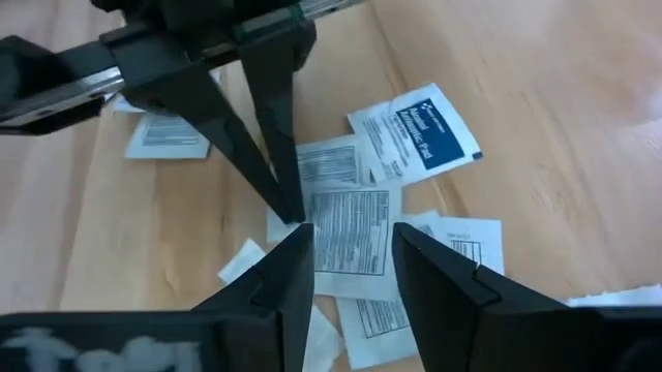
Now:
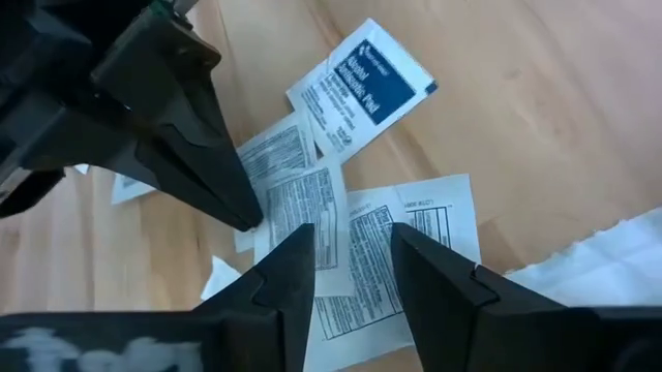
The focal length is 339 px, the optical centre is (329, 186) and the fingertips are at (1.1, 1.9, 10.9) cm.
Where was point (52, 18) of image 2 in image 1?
out of view
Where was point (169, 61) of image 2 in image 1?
[294, 59]
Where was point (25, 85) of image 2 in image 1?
[173, 30]
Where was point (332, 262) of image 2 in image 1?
[379, 270]
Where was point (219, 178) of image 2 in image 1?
[288, 170]
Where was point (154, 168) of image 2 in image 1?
[234, 142]
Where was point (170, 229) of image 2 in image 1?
[191, 202]
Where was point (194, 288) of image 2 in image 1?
[211, 265]
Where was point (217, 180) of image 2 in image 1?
[285, 171]
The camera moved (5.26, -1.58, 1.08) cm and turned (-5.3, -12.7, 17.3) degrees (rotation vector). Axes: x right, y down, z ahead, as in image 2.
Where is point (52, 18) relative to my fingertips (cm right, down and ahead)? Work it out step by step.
Match in image 1: out of view, so can't triangulate
Depth ≈ 9.9 cm
Right of the camera ≈ -8.3 cm
Down from the camera ≈ -5.0 cm
From the fingertips = (right, down, depth) − fingertips = (-8.3, -5.0, 9.9) − (1.1, 1.9, 10.9) = (-9.4, -6.9, -1.0) cm
Between the fingers? no
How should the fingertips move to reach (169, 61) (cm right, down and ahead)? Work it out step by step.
Match in image 1: (294, 59)
Lens distortion: small
Corrected for the turn = (294, 59) rotated by (5.3, 12.7, -17.3) degrees = (326, 29)
Disparity in x = 326 − 169 = 157 px
Pixels from centre = 326 − 329 = -3 px
Depth = (focal length × move right − pixels from centre × move ahead) ÷ disparity = (339 × 5.26 − (-3) × 1.08) ÷ 157 = (1783.14 − (-3.24)) ÷ 157 = 1786.38 ÷ 157 = 11.4 cm
Right of the camera = (x − centre x) × depth ÷ focal length = (169 − 329) × 11.4 ÷ 339 = -5.4 cm
Down from the camera = (y − centre y) × depth ÷ focal length = (61 − 186) × 11.4 ÷ 339 = -4.2 cm
From the fingertips = (right, down, depth) − fingertips = (-5.4, -4.2, 11.4) − (1.1, 1.9, 10.9) = (-6.5, -6.1, 0.5) cm
Between the fingers? no
